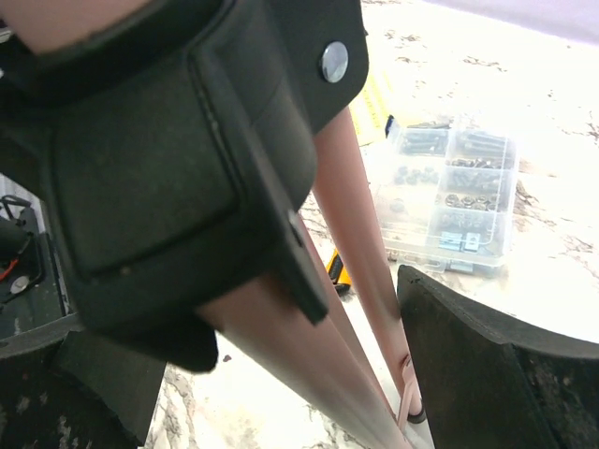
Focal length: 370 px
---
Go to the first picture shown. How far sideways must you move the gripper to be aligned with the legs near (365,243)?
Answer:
right 0.026 meters
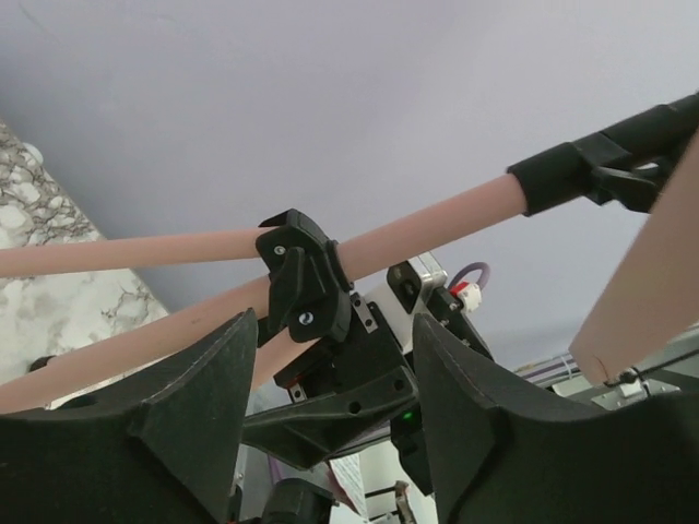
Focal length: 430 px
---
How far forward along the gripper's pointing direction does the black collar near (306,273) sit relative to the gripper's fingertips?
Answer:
0.032 meters
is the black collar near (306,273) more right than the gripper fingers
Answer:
no
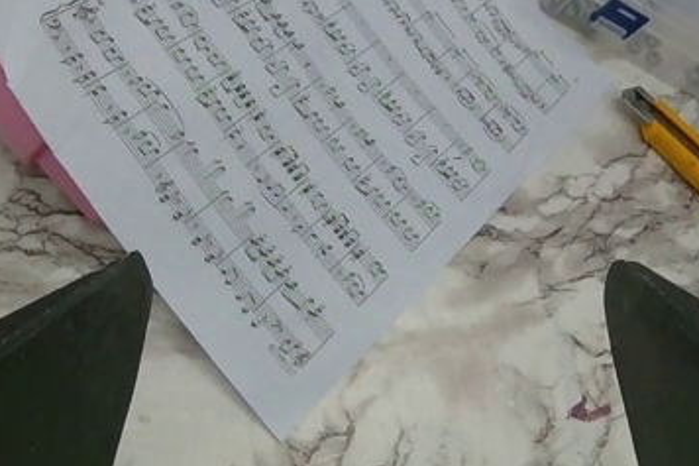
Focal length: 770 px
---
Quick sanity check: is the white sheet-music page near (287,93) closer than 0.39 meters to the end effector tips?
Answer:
yes
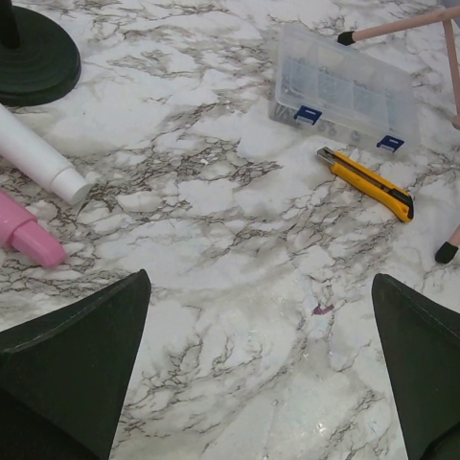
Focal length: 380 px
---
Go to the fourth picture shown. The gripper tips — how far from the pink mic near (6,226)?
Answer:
0.238 meters
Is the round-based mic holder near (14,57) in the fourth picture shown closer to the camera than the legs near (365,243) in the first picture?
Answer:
no
